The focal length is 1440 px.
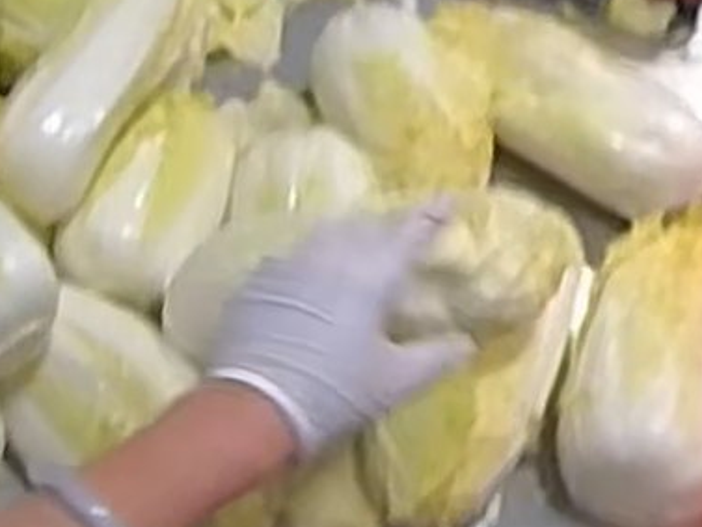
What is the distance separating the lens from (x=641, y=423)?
2.530 feet

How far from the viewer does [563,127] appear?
942 mm

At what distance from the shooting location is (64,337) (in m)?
0.750

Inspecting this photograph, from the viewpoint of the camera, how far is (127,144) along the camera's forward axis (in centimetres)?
84.6

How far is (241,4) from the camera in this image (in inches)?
40.16

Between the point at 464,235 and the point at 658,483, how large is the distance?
0.538 feet

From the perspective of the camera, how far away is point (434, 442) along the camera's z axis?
2.520 ft

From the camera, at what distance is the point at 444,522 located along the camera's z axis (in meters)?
0.777

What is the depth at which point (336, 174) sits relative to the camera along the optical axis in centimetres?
84.8

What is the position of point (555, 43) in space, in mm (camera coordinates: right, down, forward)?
(126, -139, 959)

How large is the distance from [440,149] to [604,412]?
18.8 cm

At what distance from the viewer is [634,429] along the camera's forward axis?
771mm

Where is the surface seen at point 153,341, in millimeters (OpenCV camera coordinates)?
(-104, 41, 758)

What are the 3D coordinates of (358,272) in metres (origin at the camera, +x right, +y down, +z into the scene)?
(0.002, 0.004, 0.605)

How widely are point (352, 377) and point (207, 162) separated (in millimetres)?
289

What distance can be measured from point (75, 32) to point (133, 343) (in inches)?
7.70

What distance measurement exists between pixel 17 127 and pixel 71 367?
15.2 cm
